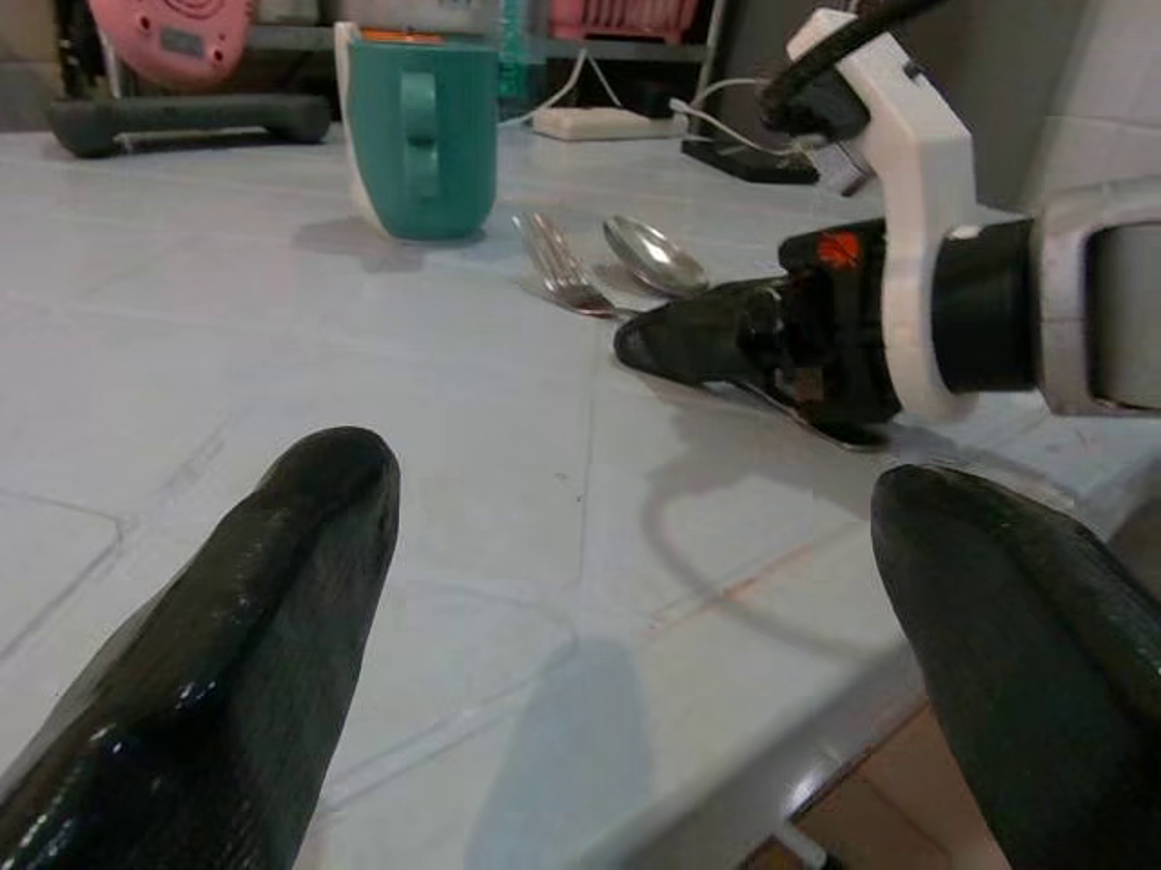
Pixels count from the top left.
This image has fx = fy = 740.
Q: is the teal cup over 5cm wide
A: Yes
